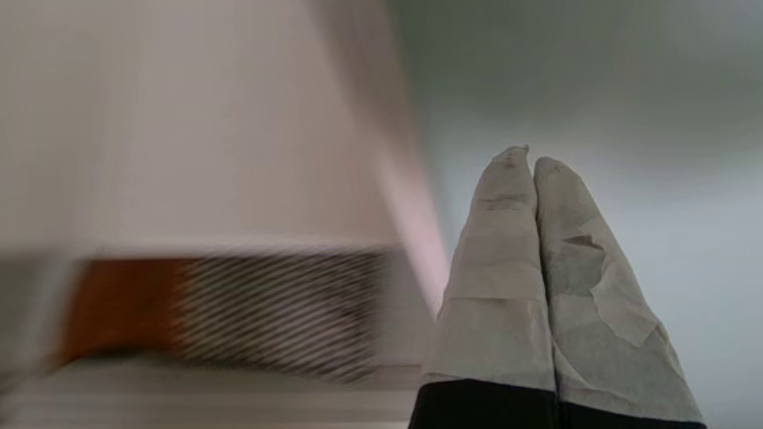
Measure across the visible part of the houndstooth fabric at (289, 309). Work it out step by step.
Real size ≈ 24.2 cm
Edge pixels: (182, 298), (372, 318)
Apparent size = √((372 - 182)² + (318 - 298)²) = 191 px
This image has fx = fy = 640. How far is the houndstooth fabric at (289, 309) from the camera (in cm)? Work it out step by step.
Distance = focal length · real size / apparent size = 640 · 24.2 / 191 = 81.1 cm
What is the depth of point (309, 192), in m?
0.473
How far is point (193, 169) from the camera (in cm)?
48.7
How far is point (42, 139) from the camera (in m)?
0.504
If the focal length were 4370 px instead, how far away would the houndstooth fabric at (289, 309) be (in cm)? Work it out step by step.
Distance = focal length · real size / apparent size = 4370 · 24.2 / 191 = 553.7 cm
